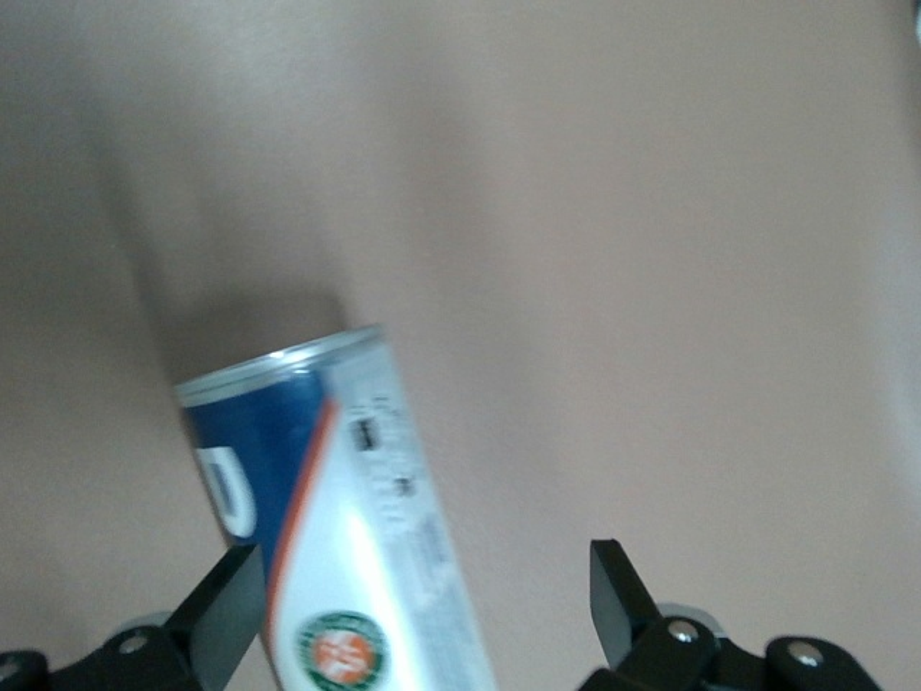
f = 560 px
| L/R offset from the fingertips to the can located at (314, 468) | 3.7 centimeters to the left. |
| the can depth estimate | 17.7 centimeters. |
